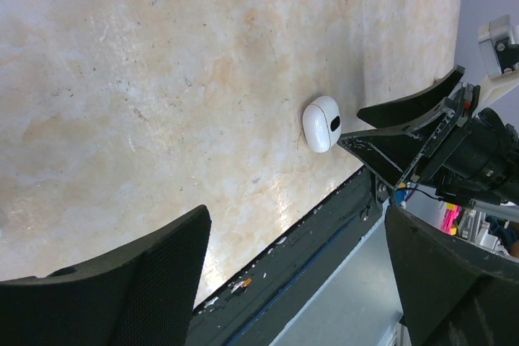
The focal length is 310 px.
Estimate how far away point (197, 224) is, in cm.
12.9
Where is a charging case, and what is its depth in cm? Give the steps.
Location: (321, 113)
Edge pixels: (316, 99), (327, 149)
Size in the image = sqrt((327 - 316)^2 + (149 - 99)^2) = 51 px
Physical size ≈ 5.2 cm
Depth = focal length * physical size / size in the image = 310 * 5.2 / 51 = 31.6 cm
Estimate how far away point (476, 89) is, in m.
0.283
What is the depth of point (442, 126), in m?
0.264
